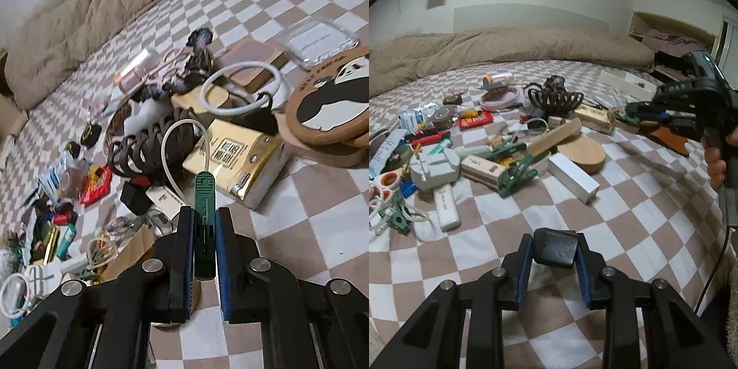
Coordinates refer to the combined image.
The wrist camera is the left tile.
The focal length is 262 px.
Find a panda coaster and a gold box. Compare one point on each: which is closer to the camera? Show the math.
Panda coaster: pixel (342, 98), depth ≈ 15.6 cm
Gold box: pixel (236, 162), depth ≈ 19.0 cm
Comparison: 15.6 < 19.0
Closer: panda coaster
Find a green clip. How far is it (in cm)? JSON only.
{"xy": [204, 208], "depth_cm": 12.1}
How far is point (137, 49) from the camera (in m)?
0.542
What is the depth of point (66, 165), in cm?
40.8
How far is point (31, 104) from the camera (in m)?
0.875
